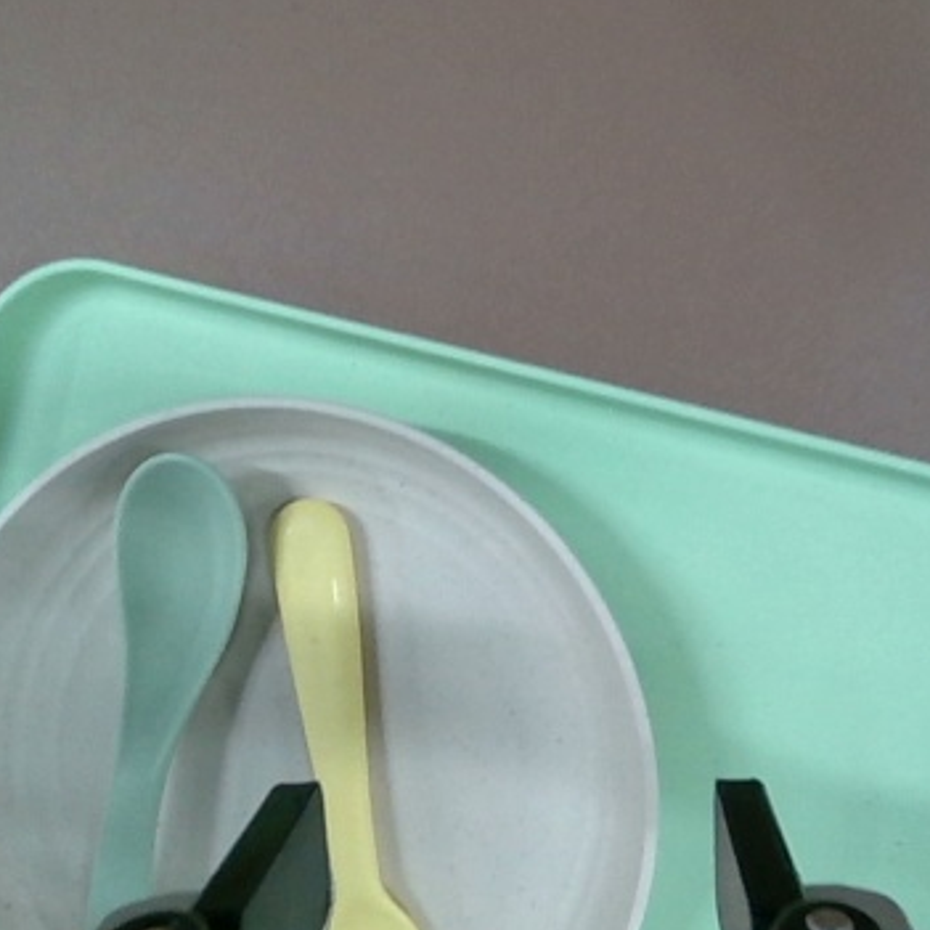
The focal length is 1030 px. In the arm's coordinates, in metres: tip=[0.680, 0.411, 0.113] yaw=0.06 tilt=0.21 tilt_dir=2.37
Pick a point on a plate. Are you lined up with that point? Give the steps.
Plate: pixel (512, 756)
Spot straight below the gripper: (595, 701)
Gap right in the picture ≈ -0.024 m
Gap up in the picture ≈ -0.017 m
Picture right, in the arm's axes = (cos(yaw), sin(yaw)) = (cos(0.06), sin(0.06)) = (0.998, 0.060)
Picture up, in the arm's axes = (-sin(yaw), cos(yaw)) = (-0.060, 0.998)
Move = gap right × picture right + gap up × picture up = -0.024 × (0.998, 0.060) + (-0.017) × (-0.060, 0.998) = (-0.023, -0.018) m
New position = tip + move = (0.680, 0.411) + (-0.023, -0.018) = (0.657, 0.393) m
Distance to move = √((-0.023)² + (-0.018)²) = 0.029 m
Lined up (within 0.02 m)? 0.029 ≥ 0.02, so no
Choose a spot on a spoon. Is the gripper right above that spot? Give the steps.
Spoon: pixel (184, 549)
Spot straight below the gripper: (595, 701)
Gap right in the picture ≈ -0.110 m
Gap up in the picture ≈ 0.040 m
Picture right, in the arm's axes = (cos(yaw), sin(yaw)) = (cos(0.06), sin(0.06)) = (0.998, 0.060)
Picture up, in the arm's axes = (-sin(yaw), cos(yaw)) = (-0.060, 0.998)
Move = gap right × picture right + gap up × picture up = -0.110 × (0.998, 0.060) + 0.040 × (-0.060, 0.998) = (-0.112, 0.033) m
New position = tip + move = (0.680, 0.411) + (-0.112, 0.033) = (0.568, 0.444) m
Distance to move = √((-0.112)² + 0.033²) = 0.117 m
Lined up (within 0.02 m)? 0.117 ≥ 0.02, so no
